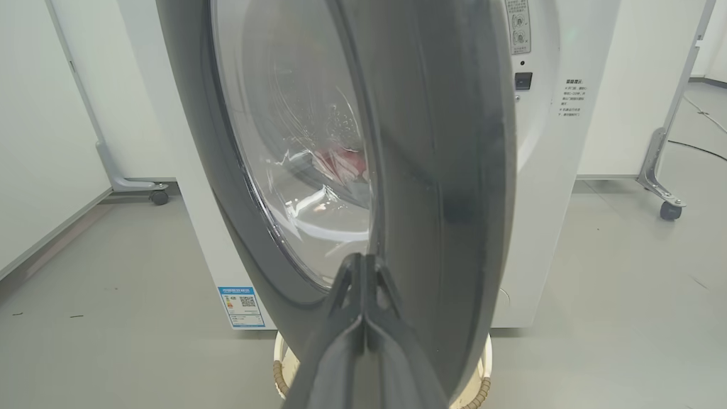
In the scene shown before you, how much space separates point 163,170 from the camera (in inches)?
47.90

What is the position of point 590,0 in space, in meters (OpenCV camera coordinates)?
(0.256, -0.230, 0.396)

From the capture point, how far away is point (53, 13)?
962 mm

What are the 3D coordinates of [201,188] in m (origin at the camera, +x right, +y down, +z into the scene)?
(-0.245, -0.024, 0.526)

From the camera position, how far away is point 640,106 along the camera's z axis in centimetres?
104.0

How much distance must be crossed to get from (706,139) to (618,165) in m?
0.98

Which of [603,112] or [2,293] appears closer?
[2,293]

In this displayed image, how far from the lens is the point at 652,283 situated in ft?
2.62

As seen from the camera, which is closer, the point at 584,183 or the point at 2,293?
the point at 2,293

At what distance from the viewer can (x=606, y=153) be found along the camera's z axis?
3.684ft

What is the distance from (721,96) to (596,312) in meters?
2.71

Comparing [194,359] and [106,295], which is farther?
[106,295]

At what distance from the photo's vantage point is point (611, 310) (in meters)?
0.73

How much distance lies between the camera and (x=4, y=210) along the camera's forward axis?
2.732 ft

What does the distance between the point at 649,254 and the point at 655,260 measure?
2.5 centimetres

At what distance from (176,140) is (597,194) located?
1313 millimetres

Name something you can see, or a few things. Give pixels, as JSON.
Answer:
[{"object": "door", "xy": [450, 131]}]

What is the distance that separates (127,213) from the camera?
1.23m
